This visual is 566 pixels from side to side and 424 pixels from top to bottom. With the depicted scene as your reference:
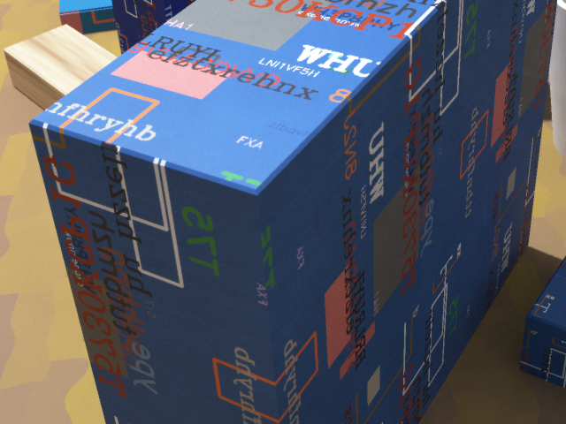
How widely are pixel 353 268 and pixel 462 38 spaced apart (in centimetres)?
7.3

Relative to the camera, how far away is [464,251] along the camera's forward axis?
1.102 feet

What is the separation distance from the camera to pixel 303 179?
0.212 meters

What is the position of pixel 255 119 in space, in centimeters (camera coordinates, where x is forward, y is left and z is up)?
(21.6, 0.6, 2.0)

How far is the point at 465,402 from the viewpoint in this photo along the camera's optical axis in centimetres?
35.4

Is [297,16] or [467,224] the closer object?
[297,16]

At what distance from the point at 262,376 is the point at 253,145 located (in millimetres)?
56

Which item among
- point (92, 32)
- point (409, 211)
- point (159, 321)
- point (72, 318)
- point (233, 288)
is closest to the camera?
point (233, 288)

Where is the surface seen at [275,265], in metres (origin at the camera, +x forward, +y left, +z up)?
(0.212, 0.002, -0.011)

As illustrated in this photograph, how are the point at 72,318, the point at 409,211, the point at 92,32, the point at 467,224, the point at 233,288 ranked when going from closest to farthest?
the point at 233,288
the point at 409,211
the point at 467,224
the point at 72,318
the point at 92,32

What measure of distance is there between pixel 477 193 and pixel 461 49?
0.223ft

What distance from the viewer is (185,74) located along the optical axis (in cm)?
23.3

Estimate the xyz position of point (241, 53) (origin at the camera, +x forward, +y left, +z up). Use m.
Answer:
(0.239, 0.010, 0.038)

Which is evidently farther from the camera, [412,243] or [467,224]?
[467,224]

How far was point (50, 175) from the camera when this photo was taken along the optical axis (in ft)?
0.751

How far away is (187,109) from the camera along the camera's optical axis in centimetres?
22.1

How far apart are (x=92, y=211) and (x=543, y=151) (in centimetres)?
29.4

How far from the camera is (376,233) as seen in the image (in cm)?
25.9

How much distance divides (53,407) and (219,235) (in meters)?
0.182

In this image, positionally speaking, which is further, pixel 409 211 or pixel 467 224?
pixel 467 224

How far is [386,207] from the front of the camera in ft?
0.853

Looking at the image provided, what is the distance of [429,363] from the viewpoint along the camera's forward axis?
337 mm

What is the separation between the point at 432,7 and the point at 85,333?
0.402 feet
